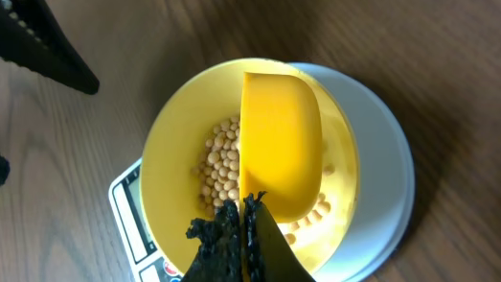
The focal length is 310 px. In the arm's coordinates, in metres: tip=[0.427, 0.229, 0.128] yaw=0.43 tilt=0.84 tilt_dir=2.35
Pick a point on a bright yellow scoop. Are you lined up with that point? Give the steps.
Bright yellow scoop: pixel (281, 155)
Spot straight below the gripper: (290, 232)
Error right in the picture ~ 0.013 m, after correcting for the viewing angle (in raw pixels, the point is left of the landing spot)
Error up in the picture ~ 0.026 m
Picture right, in the arm's axes = (cos(yaw), sin(yaw)) = (cos(0.43), sin(0.43)) = (0.909, 0.417)
Picture up, in the arm's axes = (-sin(yaw), cos(yaw)) = (-0.417, 0.909)
Move = error right * picture right + error up * picture up = 0.013 * (0.909, 0.417) + 0.026 * (-0.417, 0.909) = (0.001, 0.029) m
Target = tip + move = (0.427, 0.229) + (0.001, 0.029) = (0.428, 0.258) m
Distance to move = sqrt(0.001**2 + 0.029**2) = 0.029 m
Lined up (within 0.02 m)? 0.029 >= 0.02, so no
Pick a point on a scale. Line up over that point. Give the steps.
Scale: pixel (383, 210)
Spot straight below the gripper: (290, 232)
Error right in the picture ~ 0.049 m
Error up in the picture ~ 0.012 m
Picture right, in the arm's axes = (cos(yaw), sin(yaw)) = (cos(0.43), sin(0.43)) = (0.909, 0.417)
Picture up, in the arm's axes = (-sin(yaw), cos(yaw)) = (-0.417, 0.909)
Move = error right * picture right + error up * picture up = 0.049 * (0.909, 0.417) + 0.012 * (-0.417, 0.909) = (0.040, 0.031) m
Target = tip + move = (0.427, 0.229) + (0.040, 0.031) = (0.467, 0.260) m
Distance to move = sqrt(0.040**2 + 0.031**2) = 0.051 m
Already lined up (within 0.02 m)? 0.051 >= 0.02, so no
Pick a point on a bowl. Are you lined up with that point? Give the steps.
Bowl: pixel (204, 103)
Spot straight below the gripper: (290, 232)
Error right in the picture ~ -0.044 m
Error up in the picture ~ 0.075 m
Picture right, in the arm's axes = (cos(yaw), sin(yaw)) = (cos(0.43), sin(0.43)) = (0.909, 0.417)
Picture up, in the arm's axes = (-sin(yaw), cos(yaw)) = (-0.417, 0.909)
Move = error right * picture right + error up * picture up = -0.044 * (0.909, 0.417) + 0.075 * (-0.417, 0.909) = (-0.071, 0.050) m
Target = tip + move = (0.427, 0.229) + (-0.071, 0.050) = (0.356, 0.279) m
Distance to move = sqrt((-0.071)**2 + 0.050**2) = 0.087 m
Lined up (within 0.02 m)? 0.087 >= 0.02, so no
